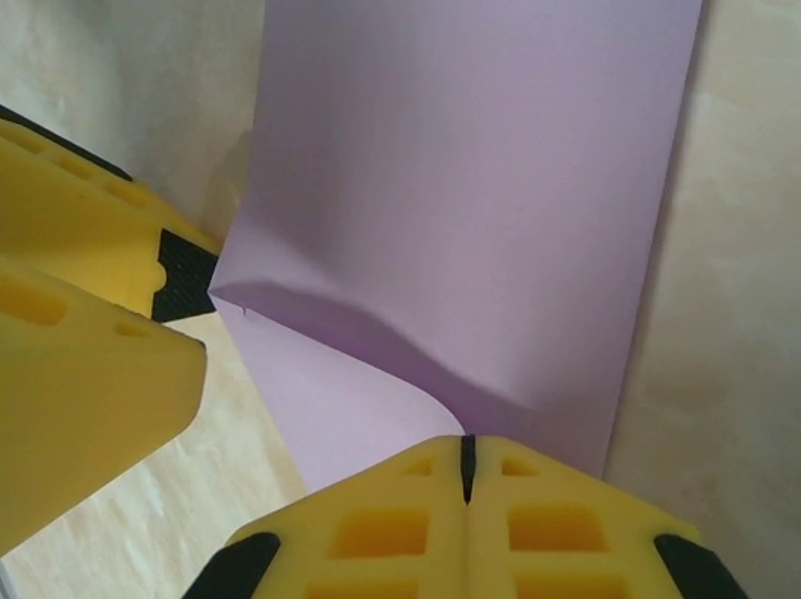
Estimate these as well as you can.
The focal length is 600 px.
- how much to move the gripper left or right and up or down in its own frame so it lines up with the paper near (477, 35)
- 0.2 centimetres right, then 6.0 centimetres up.
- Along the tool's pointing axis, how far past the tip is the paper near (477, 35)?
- 4.4 centimetres forward.
